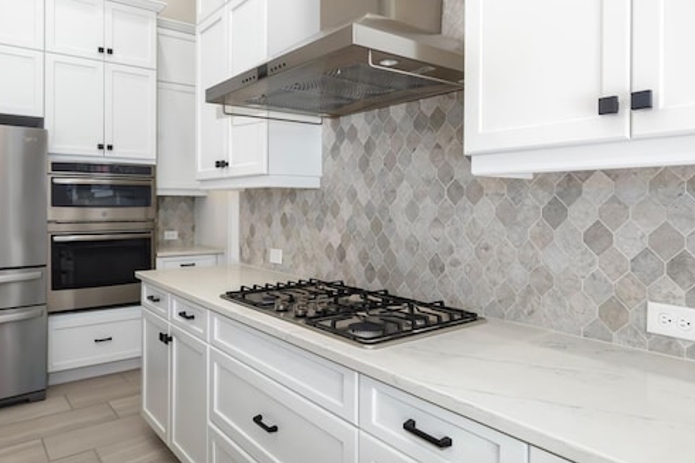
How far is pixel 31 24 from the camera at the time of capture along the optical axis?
3050 mm

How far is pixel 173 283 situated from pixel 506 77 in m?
1.75

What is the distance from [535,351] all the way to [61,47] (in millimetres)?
3487

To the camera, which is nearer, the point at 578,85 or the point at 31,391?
the point at 578,85

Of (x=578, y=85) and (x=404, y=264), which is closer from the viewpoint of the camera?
(x=578, y=85)

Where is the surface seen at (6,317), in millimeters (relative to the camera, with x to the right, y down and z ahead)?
(-2095, 528, 2874)

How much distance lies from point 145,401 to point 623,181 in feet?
8.12

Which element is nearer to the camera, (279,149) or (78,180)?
(279,149)

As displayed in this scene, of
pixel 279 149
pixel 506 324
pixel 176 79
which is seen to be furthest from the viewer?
pixel 176 79

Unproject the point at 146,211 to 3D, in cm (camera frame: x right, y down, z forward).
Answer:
(-152, -15, 355)

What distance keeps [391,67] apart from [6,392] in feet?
9.95

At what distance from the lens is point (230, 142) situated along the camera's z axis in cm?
250

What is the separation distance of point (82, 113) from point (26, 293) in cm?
128

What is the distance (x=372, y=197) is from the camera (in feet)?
6.84

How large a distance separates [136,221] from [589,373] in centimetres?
321

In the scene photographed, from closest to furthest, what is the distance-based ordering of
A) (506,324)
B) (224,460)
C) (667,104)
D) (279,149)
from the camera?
(667,104), (506,324), (224,460), (279,149)

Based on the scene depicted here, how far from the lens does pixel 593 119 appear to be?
1046mm

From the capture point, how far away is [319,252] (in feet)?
7.92

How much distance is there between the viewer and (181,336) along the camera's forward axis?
2138 millimetres

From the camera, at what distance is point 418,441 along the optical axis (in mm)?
1092

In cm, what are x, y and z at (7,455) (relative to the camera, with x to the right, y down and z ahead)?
(-172, 113, 240)

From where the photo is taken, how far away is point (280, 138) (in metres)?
2.25

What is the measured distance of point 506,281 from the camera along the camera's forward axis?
1.60 m
